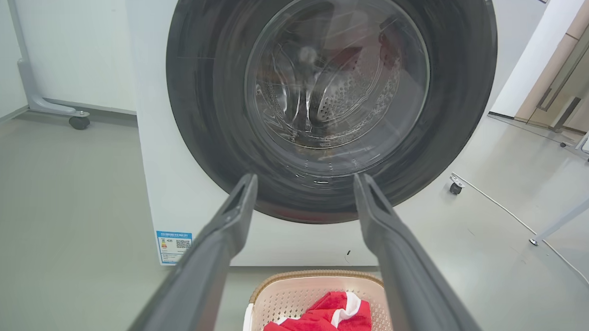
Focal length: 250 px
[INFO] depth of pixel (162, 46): 31.8 centimeters
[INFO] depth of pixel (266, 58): 36.0 centimeters
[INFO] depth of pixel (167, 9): 29.8 centimeters
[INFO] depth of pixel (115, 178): 80.9 centimeters
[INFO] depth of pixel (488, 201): 116.2 centimeters
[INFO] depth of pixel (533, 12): 34.0 centimeters
